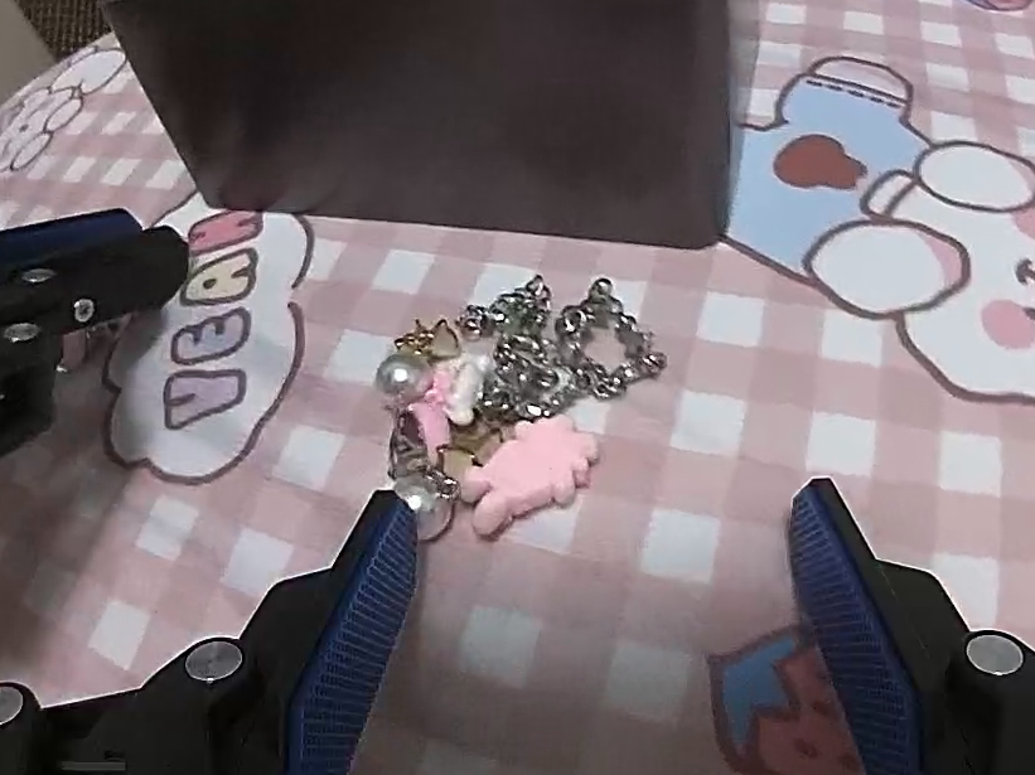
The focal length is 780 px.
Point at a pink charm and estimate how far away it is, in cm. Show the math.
Position in the image: (542, 461)
Edges: (461, 499), (595, 441)
Apparent size = √((595 - 461)² + (499 - 441)²) = 146 px
Actual size ≈ 2.6 cm
Distance from the camera = focal length × actual size / apparent size = 780 × 2.6 / 146 = 13.9 cm
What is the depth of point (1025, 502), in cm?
12.3
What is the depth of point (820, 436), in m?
0.137
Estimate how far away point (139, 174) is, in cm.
21.5
